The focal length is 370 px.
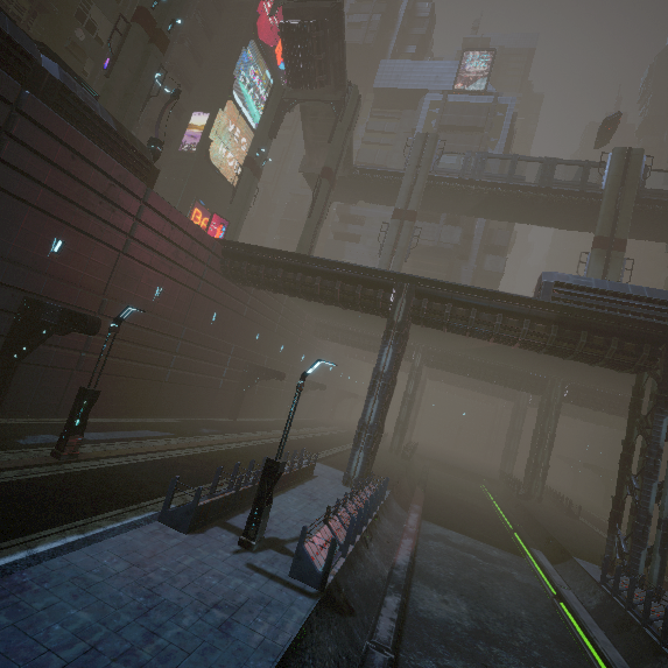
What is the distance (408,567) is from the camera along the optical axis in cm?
1330

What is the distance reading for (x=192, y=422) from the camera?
998 inches

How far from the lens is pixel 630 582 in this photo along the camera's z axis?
14342 mm

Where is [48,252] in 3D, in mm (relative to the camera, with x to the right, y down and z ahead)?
(-11752, -3360, 15526)

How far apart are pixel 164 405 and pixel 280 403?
17.9 metres

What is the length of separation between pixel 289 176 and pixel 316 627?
72246 mm

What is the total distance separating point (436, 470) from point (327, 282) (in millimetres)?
32358

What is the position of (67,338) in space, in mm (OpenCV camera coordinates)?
(-11956, 209, 16894)

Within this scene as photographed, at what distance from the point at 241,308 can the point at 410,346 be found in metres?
19.5

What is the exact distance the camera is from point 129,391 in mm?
21205

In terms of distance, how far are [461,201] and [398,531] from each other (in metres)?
31.0

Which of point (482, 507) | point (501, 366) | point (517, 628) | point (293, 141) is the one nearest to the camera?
point (517, 628)

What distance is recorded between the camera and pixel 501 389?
50.9m

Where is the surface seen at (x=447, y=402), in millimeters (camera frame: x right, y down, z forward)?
(22801, 13853, 74824)

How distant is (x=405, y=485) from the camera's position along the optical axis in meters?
28.7

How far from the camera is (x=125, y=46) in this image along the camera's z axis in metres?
20.7

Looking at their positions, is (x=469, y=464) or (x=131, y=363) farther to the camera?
(x=469, y=464)

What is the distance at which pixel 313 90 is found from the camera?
33216 mm

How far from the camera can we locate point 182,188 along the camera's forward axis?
114 ft

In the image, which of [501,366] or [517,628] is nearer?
[517,628]

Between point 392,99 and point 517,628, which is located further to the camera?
point 392,99

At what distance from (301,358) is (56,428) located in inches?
1133

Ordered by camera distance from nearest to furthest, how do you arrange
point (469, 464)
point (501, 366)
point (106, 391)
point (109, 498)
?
point (109, 498) → point (106, 391) → point (501, 366) → point (469, 464)
